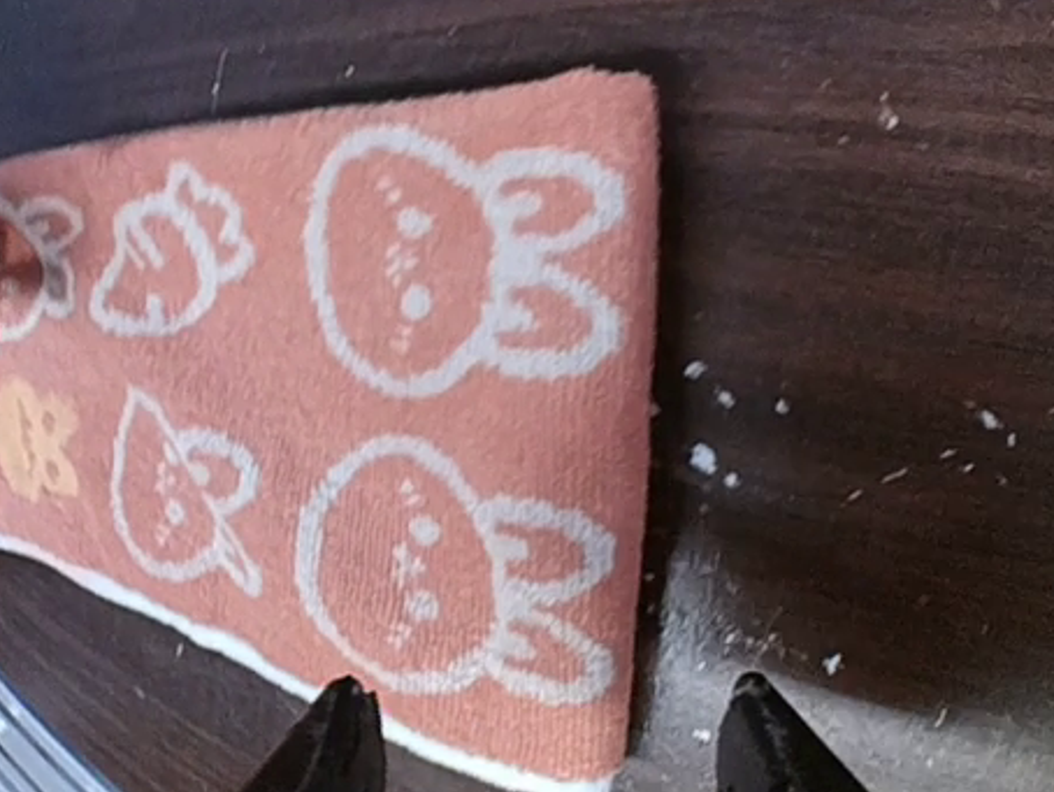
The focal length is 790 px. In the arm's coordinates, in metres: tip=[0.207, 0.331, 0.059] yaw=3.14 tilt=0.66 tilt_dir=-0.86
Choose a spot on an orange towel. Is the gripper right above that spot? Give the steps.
Orange towel: at (307, 398)
Going straight down, the gripper lands at: (652, 620)
Error right in the image ~ -0.069 m
Error up in the image ~ 0.039 m
Image right, in the arm's axes = (cos(yaw), sin(yaw)) = (cos(3.14), sin(3.14)) = (-1.000, 0.002)
Image up, in the arm's axes = (-sin(yaw), cos(yaw)) = (-0.002, -1.000)
Move = error right * image right + error up * image up = -0.069 * (-1.000, 0.002) + 0.039 * (-0.002, -1.000) = (0.069, -0.039) m
Goal = tip + move = (0.207, 0.331) + (0.069, -0.039) = (0.276, 0.292) m
Distance to move = sqrt(0.069**2 + (-0.039)**2) = 0.079 m
Lined up (within 0.02 m)? 0.079 >= 0.02, so no
